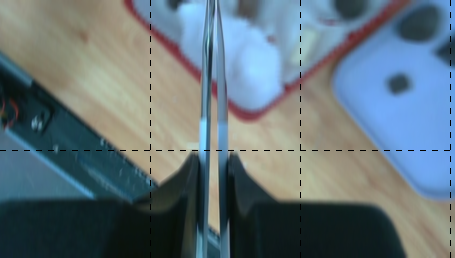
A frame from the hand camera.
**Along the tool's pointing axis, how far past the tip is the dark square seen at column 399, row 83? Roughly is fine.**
Estimated 11 centimetres.

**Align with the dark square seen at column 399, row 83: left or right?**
right

